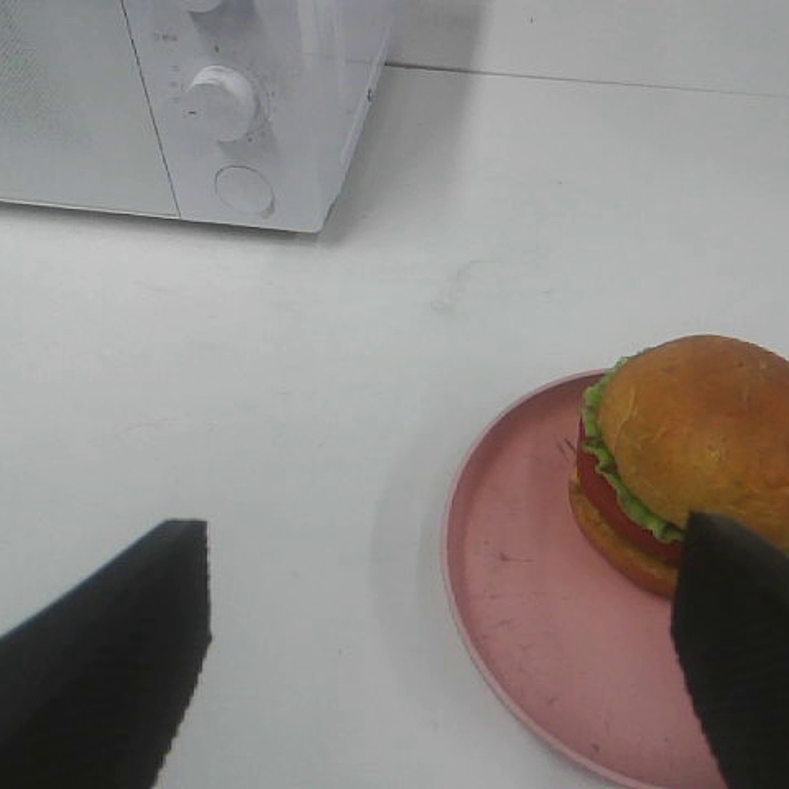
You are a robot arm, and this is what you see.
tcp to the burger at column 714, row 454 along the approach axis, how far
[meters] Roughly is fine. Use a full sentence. In the gripper's forward direction, the gap from the tips to the burger at column 714, row 454 measures 0.19 meters.
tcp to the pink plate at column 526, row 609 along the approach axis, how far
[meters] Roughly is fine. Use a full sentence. In the gripper's forward direction, the gap from the tips to the pink plate at column 526, row 609 measures 0.21 meters.
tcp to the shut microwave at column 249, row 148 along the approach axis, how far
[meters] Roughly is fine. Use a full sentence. In the gripper's forward direction, the gap from the tips to the shut microwave at column 249, row 148 measures 0.40 meters.
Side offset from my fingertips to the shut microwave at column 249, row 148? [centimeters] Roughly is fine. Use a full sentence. The lateral move that lines the hand up with the shut microwave at column 249, row 148 is 11 centimeters left.
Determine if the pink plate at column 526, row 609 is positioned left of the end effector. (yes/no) no
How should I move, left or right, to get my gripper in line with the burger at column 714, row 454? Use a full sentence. Horizontally, the burger at column 714, row 454 is offset from the gripper to the right.
